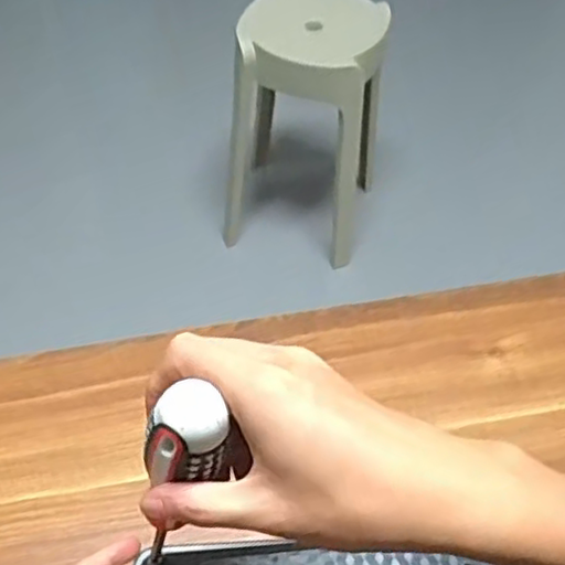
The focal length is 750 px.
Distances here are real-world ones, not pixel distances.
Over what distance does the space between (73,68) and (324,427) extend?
2.56 m

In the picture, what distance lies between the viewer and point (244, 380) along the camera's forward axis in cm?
29.6

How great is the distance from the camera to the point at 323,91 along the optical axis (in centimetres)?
147.6

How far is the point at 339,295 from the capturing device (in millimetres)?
1930

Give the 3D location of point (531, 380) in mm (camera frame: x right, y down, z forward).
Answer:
(194, 80, 602)

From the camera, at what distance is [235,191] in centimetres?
165.9

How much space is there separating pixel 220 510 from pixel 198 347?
0.223 ft

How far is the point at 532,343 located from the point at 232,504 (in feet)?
1.32

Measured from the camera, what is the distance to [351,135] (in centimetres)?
150.1

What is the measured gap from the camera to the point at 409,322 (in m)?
0.63

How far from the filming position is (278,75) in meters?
1.48

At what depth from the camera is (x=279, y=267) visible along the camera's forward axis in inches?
78.43

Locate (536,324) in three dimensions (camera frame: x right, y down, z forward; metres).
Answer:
(0.208, 0.040, 0.644)

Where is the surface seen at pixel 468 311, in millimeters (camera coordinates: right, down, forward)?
(153, 29, 648)

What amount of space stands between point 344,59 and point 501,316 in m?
0.89

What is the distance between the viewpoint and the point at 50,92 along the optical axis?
104.62 inches
